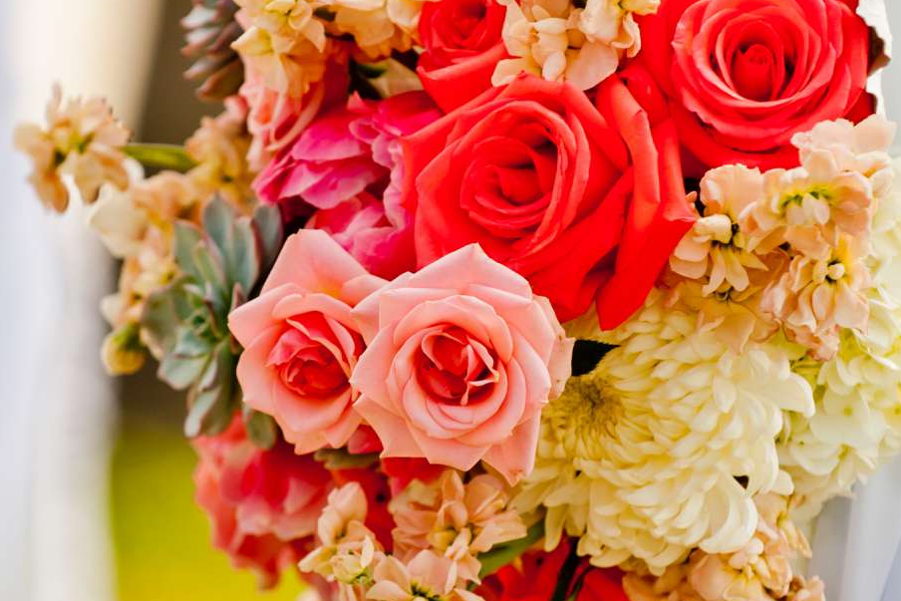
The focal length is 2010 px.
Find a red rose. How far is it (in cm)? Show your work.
Pixel: (555, 190)
Opposite edges: (400, 158), (694, 218)
Size in the image = √((694 − 400)² + (218 − 158)²) = 300 px
Real size ≈ 8.0 cm
Depth = focal length × real size ÷ size in the image = 2010 × 8.0 ÷ 300 = 53.6 cm
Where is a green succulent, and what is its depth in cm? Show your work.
Pixel: (208, 307)
Opposite edges: (188, 434), (229, 202)
Size in the image = √((229 − 188)² + (434 − 202)²) = 236 px
Real size ≈ 7.0 cm
Depth = focal length × real size ÷ size in the image = 2010 × 7.0 ÷ 236 = 59.6 cm
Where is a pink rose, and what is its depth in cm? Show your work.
Pixel: (459, 365)
Opposite edges: (456, 250), (466, 467)
Size in the image = √((466 − 456)² + (467 − 250)²) = 217 px
Real size ≈ 5.6 cm
Depth = focal length × real size ÷ size in the image = 2010 × 5.6 ÷ 217 = 51.9 cm
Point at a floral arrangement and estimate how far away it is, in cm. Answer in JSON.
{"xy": [545, 257], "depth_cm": 53.3}
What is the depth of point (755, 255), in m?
0.541
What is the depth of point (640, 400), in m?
0.561
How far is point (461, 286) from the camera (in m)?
0.525
